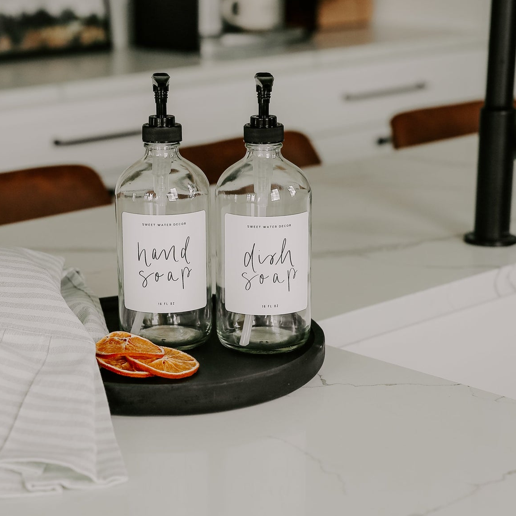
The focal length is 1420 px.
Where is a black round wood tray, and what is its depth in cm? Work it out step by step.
Pixel: (213, 376)
Edge pixels: (105, 388), (320, 367)
Span in the image = sqrt((320 - 105)^2 + (388 - 367)^2) = 216 px
Actual span: about 15.4 cm
Depth = focal length * actual span / span in the image = 1420 * 15.4 / 216 = 101.2 cm
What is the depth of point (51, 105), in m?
2.530
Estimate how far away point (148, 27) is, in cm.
317.2
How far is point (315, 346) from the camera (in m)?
1.058
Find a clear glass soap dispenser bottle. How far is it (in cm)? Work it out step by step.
Pixel: (262, 241)
Edge pixels: (262, 352), (264, 73)
Span in the image = sqrt((264 - 262)^2 + (352 - 73)^2) = 279 px
Actual span: about 20.4 cm
Depth = focal length * actual span / span in the image = 1420 * 20.4 / 279 = 103.8 cm
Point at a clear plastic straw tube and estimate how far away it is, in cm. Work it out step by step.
Pixel: (257, 211)
Edge pixels: (244, 345), (264, 158)
Span in the image = sqrt((264 - 244)^2 + (345 - 158)^2) = 188 px
Actual span: about 13.8 cm
Depth = focal length * actual span / span in the image = 1420 * 13.8 / 188 = 104.2 cm
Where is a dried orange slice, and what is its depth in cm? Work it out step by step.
Pixel: (166, 363)
Edge pixels: (128, 360), (199, 366)
Span in the image = sqrt((199 - 128)^2 + (366 - 360)^2) = 71 px
Actual span: about 5.1 cm
Depth = focal length * actual span / span in the image = 1420 * 5.1 / 71 = 102.0 cm
